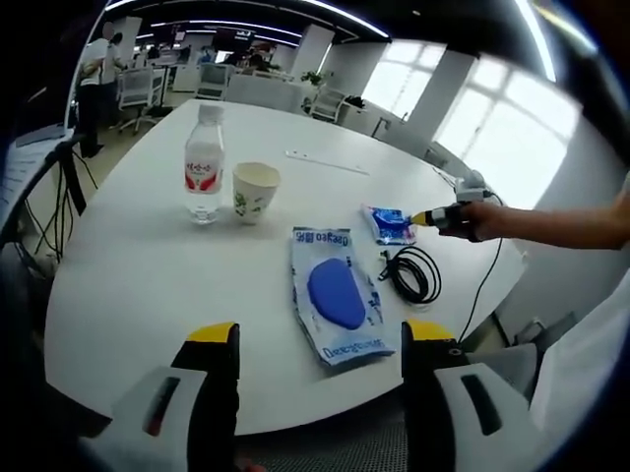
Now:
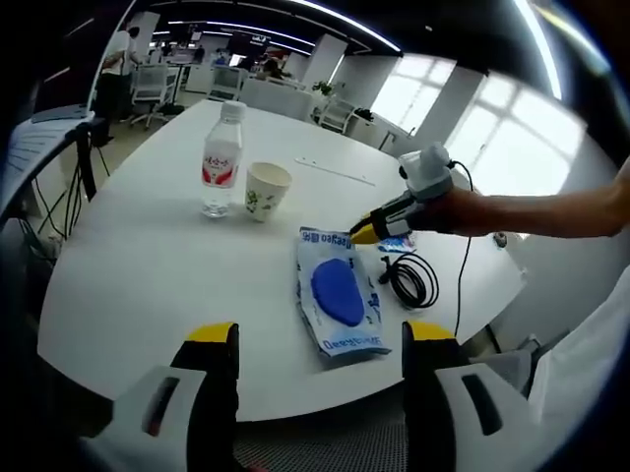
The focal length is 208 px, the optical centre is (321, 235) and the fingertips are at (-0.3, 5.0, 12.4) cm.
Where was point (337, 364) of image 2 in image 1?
[338, 370]
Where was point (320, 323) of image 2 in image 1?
[319, 329]
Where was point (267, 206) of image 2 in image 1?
[256, 208]
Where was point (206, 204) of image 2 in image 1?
[193, 211]
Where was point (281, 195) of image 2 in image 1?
[269, 196]
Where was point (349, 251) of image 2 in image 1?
[346, 248]
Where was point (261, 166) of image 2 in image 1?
[247, 167]
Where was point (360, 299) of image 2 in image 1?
[360, 300]
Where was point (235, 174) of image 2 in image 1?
[220, 178]
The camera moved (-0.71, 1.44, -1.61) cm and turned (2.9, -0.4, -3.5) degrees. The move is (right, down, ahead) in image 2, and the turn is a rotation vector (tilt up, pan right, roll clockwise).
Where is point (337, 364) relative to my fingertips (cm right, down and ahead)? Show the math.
Same point in image 1: (338, 370)
Lens distortion: too large to triangulate
Depth ≈ 21.4 cm
Right of the camera ≈ 1.9 cm
Down from the camera ≈ 15.5 cm
From the fingertips = (right, down, depth) − fingertips = (1.9, 15.5, 21.4) − (-0.3, 5.0, 12.4) = (2.2, 10.5, 9.0) cm
Would the fingertips close on that exact spot? no
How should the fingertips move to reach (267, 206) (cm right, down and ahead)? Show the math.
Same point in image 1: (256, 208)
Lens distortion: small
Corrected for the turn = (256, 208) rotated by (-2.9, 0.4, 3.5) degrees = (259, 215)
Disparity in y = 215 − 206 = 9 px, too small to triangulate
Depth ≈ 31.4 cm
Right of the camera ≈ -8.4 cm
Down from the camera ≈ -4.5 cm
From the fingertips = (right, down, depth) − fingertips = (-8.4, -4.5, 31.4) − (-0.3, 5.0, 12.4) = (-8.1, -9.5, 19.0) cm
Would the fingertips close on that exact spot? no
